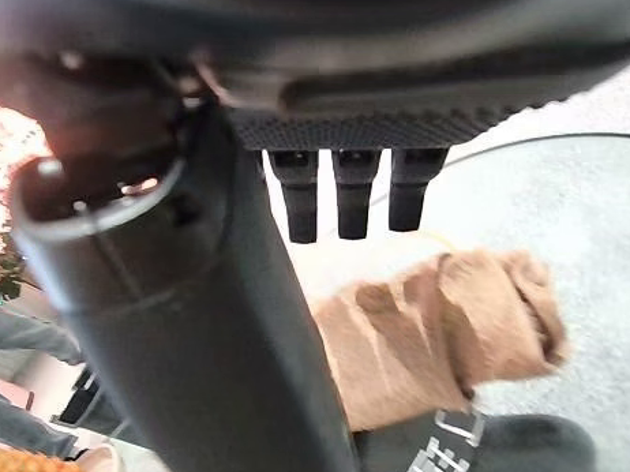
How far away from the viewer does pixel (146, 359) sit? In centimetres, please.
About 7.1 centimetres.

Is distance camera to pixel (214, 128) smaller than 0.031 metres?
No.

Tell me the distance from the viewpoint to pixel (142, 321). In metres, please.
About 0.066 metres.

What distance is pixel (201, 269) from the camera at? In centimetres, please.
About 6.7 centimetres.

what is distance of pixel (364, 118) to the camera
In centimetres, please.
About 6.6 centimetres.

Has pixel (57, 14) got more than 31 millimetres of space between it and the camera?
Yes.

